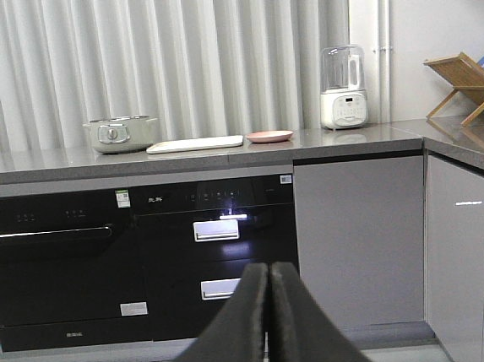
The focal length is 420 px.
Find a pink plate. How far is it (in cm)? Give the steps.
Position in the image: (270, 136)
Endpoints: (246, 136), (291, 136)
Apparent size = 291 − 246 = 45 px
True size ≈ 18.9 cm
Distance from the camera = focal length × true size ÷ apparent size = 420 × 18.9 ÷ 45 = 176.4 cm
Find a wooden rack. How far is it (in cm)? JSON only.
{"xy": [473, 84], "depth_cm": 173.1}
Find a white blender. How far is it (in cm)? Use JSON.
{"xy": [344, 87], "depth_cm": 189.8}
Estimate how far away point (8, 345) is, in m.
1.64
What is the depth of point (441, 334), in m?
1.49
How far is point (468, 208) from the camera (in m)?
1.18
